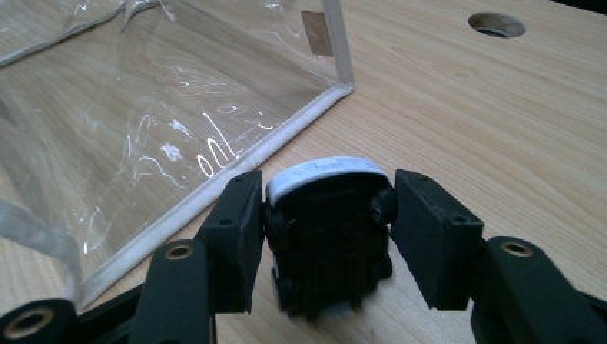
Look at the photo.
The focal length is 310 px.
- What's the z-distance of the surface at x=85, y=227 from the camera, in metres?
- About 0.161 metres.
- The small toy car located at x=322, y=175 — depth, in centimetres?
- 9.2 centimetres or so.
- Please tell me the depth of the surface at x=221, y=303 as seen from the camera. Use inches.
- Depth: 2.9 inches.
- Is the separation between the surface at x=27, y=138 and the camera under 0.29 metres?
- Yes.
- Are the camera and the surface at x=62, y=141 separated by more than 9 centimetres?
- Yes.
